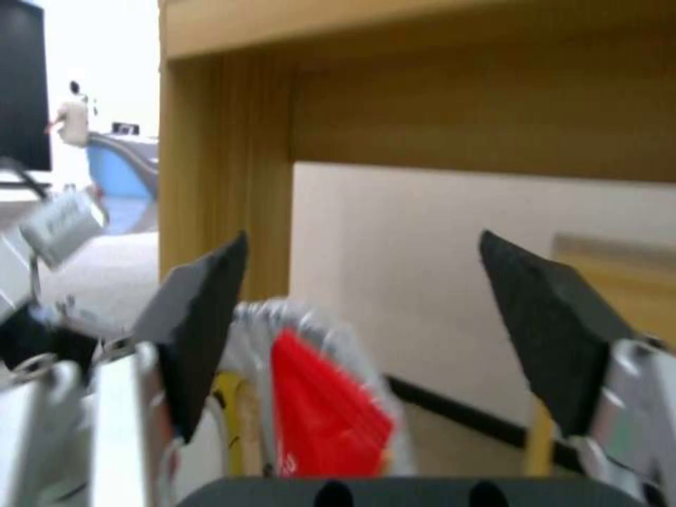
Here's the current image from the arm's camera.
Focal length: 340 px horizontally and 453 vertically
Distance of the point at <543, 431> from the lens? A rough figure will do.
38cm
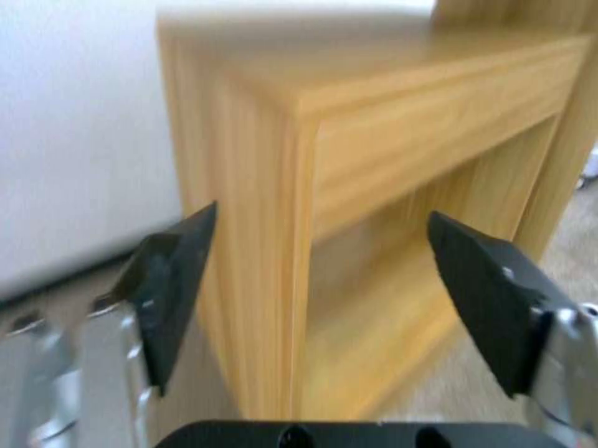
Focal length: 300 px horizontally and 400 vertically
Distance of the point at <579, 40> from the lens? A rough figure will do.
48cm
